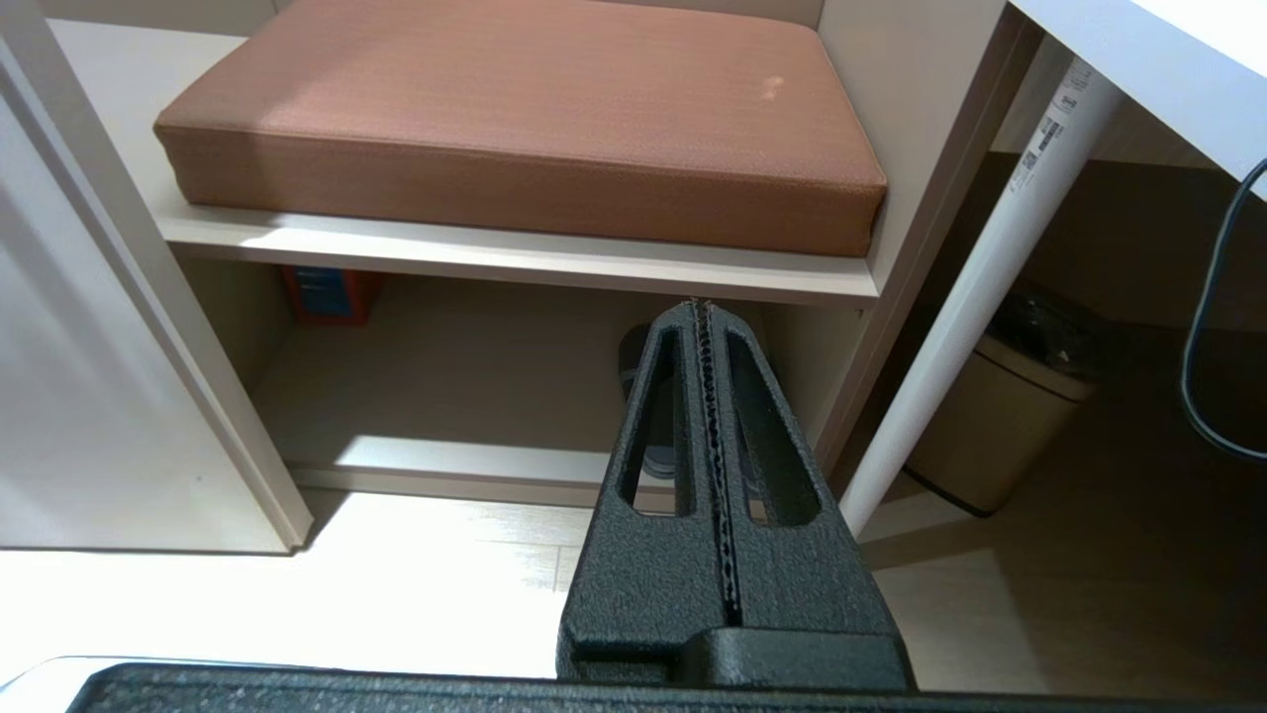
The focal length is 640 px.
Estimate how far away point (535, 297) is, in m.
1.078
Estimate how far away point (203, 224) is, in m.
0.605
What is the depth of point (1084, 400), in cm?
74.6
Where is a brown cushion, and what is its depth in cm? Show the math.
Pixel: (582, 117)
Edge pixels: (191, 86), (866, 140)
Apparent size = √((866 − 191)² + (140 − 86)²) = 677 px
True size ≈ 65.1 cm
Depth = focal length × true size ÷ apparent size = 640 × 65.1 ÷ 677 = 61.5 cm
